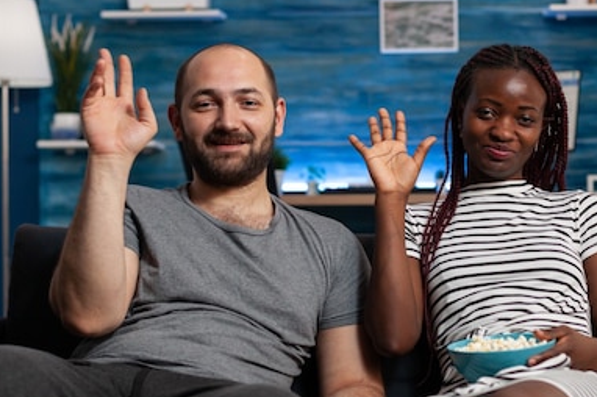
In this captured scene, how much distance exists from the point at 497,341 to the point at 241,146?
0.59m

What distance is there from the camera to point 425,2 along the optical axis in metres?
5.16

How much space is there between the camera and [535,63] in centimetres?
212

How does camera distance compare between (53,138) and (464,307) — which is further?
(53,138)

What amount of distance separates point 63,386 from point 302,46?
3.69 metres

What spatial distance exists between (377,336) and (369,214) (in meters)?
3.00

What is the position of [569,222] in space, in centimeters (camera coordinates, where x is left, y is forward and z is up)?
(-49, 203, -4)

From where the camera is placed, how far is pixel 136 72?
17.3ft

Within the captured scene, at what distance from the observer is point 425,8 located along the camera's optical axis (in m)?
5.16

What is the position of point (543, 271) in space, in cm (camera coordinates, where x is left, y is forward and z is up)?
(-43, 197, -13)

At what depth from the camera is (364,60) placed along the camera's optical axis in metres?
5.21

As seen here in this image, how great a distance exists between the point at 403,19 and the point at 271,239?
333cm

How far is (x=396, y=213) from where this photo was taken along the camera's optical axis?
1.95 meters

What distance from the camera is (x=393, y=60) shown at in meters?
5.20

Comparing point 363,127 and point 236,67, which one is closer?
point 236,67

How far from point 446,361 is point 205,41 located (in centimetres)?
349

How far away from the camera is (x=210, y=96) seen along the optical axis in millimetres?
2077

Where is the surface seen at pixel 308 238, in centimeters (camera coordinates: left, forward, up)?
(-2, 205, -7)

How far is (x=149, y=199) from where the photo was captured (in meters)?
2.05

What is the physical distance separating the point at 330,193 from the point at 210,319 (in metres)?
2.93

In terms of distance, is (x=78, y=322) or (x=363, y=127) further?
(x=363, y=127)
